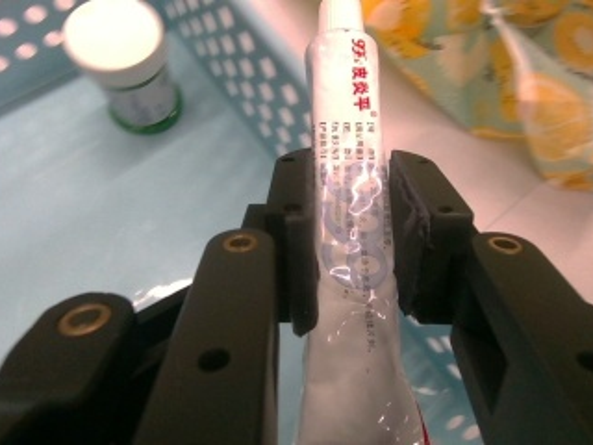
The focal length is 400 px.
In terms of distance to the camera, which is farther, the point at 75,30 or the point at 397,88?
the point at 397,88

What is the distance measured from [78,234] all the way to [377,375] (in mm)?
177

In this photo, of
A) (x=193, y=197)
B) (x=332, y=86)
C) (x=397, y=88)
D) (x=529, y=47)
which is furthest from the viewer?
(x=397, y=88)

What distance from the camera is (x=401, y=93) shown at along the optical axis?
9.49 inches

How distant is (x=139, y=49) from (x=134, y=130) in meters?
0.057

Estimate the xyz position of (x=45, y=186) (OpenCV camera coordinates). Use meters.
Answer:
(-0.129, -0.019, 0.215)

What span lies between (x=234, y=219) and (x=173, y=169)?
44mm

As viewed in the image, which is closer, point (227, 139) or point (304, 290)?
point (304, 290)

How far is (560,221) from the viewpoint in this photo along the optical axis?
224 millimetres

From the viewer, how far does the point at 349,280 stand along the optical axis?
0.092 meters

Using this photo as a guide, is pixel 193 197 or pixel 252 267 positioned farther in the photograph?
pixel 193 197

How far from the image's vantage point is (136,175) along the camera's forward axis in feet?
0.718

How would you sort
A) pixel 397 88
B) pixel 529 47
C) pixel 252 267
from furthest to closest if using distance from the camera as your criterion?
pixel 397 88, pixel 529 47, pixel 252 267

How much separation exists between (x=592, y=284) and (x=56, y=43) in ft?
1.053

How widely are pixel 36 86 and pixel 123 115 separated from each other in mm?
61

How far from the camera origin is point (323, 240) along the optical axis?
9.4 cm

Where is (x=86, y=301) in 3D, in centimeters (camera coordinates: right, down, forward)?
(-3.4, 1.3, 6.8)

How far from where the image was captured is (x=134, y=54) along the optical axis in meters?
0.176

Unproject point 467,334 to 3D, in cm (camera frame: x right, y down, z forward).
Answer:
(3.5, 2.3, 8.0)

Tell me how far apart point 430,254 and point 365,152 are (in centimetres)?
2.9

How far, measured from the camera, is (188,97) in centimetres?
23.3

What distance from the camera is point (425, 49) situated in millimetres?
202

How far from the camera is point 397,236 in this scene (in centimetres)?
9.4
